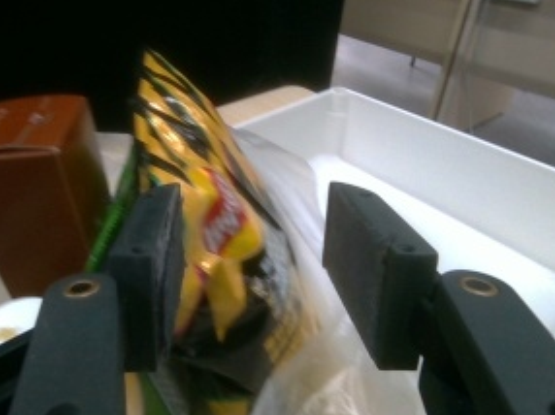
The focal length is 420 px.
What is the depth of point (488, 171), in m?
0.374
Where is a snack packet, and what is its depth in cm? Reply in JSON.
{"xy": [243, 324], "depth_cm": 16.6}
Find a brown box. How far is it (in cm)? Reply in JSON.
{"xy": [22, 163], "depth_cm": 17.1}
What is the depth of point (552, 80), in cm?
131.0
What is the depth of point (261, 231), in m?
0.172
